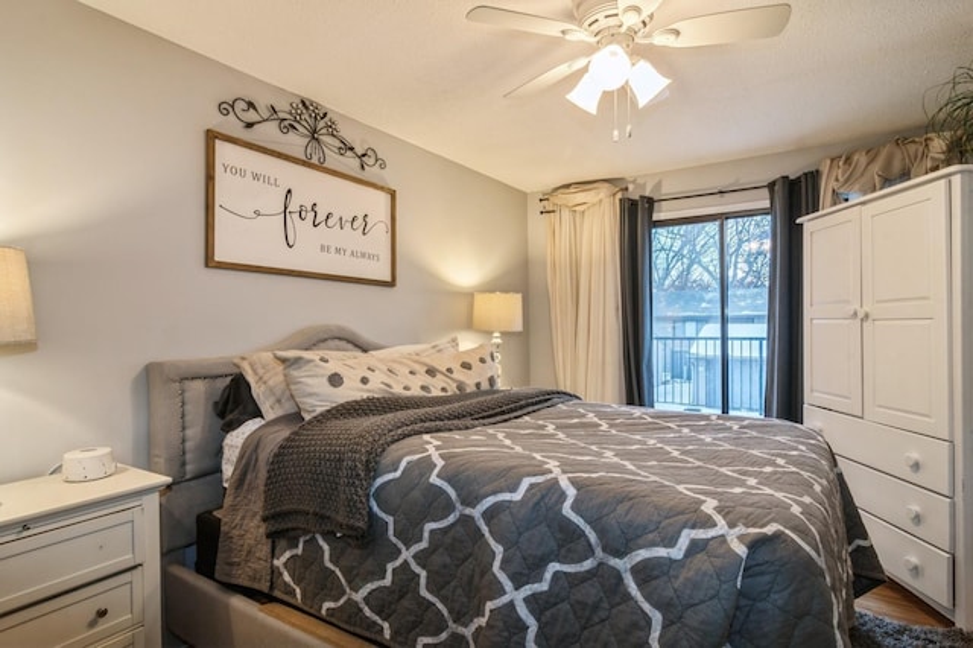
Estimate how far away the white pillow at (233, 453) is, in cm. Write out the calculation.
Opposite edges: (261, 417), (222, 486)
Real size ≈ 30.1 cm
Apparent size = √((261 − 222)² + (486 − 417)²) = 79 px
Focal length ≈ 520 px
Distance = focal length × real size ÷ apparent size = 520 × 30.1 ÷ 79 = 198.1 cm
